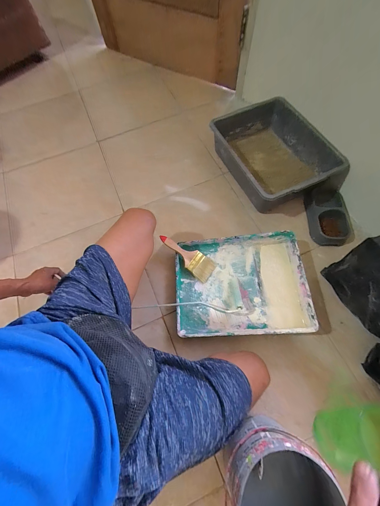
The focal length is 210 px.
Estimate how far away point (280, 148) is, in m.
0.67
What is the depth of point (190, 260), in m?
0.63
